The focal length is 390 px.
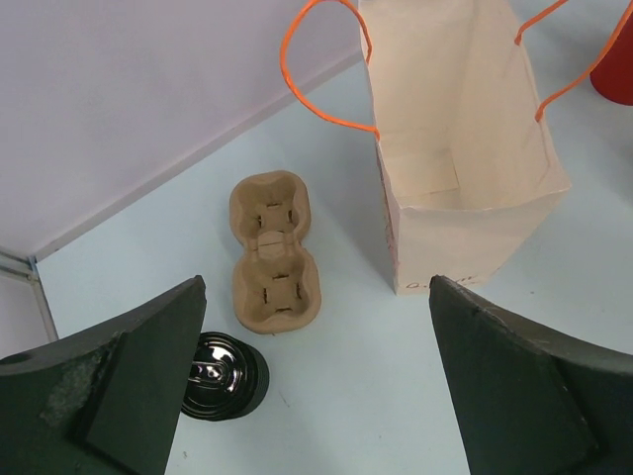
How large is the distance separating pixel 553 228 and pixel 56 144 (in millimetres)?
669

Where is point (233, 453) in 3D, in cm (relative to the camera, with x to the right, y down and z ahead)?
(-10.4, 25.9, 46.5)

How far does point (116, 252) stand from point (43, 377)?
59.7cm

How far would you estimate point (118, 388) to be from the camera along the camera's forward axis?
0.086 meters

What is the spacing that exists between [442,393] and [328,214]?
277 mm

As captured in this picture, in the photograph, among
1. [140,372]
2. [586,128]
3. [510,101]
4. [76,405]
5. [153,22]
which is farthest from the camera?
[586,128]

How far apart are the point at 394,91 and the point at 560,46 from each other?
0.363 m

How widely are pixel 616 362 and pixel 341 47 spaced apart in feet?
2.247

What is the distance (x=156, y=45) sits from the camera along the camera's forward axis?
483mm

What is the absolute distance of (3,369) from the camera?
2.64 inches

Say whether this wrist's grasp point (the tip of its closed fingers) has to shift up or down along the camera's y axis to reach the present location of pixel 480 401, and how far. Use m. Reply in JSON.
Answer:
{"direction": "down", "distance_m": 0.026}

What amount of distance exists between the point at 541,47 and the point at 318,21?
0.357 m

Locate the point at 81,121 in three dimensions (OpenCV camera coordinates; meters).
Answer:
(-0.315, -0.158, 0.506)

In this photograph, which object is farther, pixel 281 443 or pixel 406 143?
pixel 406 143

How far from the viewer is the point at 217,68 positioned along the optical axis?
557mm

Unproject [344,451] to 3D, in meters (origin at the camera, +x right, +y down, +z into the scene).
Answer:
(0.029, 0.247, 0.448)

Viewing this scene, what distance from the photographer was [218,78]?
57.0cm

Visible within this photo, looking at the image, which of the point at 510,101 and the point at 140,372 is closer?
the point at 140,372

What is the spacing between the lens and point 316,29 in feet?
1.965

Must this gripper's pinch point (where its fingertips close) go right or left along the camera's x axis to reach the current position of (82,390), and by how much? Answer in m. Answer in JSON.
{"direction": "left", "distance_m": 0.044}

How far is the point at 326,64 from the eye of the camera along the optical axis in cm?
66.6

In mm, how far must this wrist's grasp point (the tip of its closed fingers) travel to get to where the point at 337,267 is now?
382

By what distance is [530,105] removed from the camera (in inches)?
11.01

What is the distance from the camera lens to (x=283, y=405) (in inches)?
18.77

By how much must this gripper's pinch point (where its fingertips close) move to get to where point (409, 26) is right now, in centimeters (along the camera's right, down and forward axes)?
(8.6, -21.9, 21.1)

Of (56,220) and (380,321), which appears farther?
(56,220)

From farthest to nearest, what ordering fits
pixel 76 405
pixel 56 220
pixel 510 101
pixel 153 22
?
1. pixel 56 220
2. pixel 153 22
3. pixel 510 101
4. pixel 76 405
